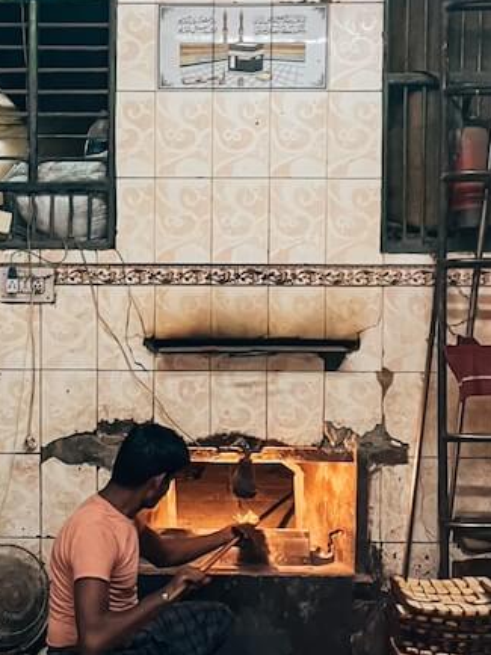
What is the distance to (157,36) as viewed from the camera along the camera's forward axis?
5.74 metres

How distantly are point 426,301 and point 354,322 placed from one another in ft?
1.29

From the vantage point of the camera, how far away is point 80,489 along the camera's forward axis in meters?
5.75

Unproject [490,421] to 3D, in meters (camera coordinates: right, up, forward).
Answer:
(1.28, -0.50, 5.86)

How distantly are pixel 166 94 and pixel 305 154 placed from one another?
0.80 meters

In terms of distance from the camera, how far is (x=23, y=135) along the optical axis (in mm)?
6572

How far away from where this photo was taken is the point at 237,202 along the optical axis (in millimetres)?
5802

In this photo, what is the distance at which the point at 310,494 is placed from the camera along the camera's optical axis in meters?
6.05

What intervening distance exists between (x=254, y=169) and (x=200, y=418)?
1.35 meters

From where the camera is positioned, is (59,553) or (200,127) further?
(200,127)

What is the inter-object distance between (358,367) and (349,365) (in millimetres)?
49

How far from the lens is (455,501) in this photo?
5860mm

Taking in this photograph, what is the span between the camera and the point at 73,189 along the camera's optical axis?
5.74m

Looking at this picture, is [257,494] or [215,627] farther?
[257,494]

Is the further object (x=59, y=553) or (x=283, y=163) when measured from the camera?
(x=283, y=163)

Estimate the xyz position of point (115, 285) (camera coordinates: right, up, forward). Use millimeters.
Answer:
(-692, 219, 5763)

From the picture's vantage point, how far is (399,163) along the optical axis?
19.5ft

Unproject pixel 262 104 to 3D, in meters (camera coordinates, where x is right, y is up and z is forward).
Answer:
(0.08, 1.17, 5.80)

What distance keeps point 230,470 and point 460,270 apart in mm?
1626

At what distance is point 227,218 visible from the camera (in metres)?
5.80

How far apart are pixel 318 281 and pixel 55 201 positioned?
1.46 metres
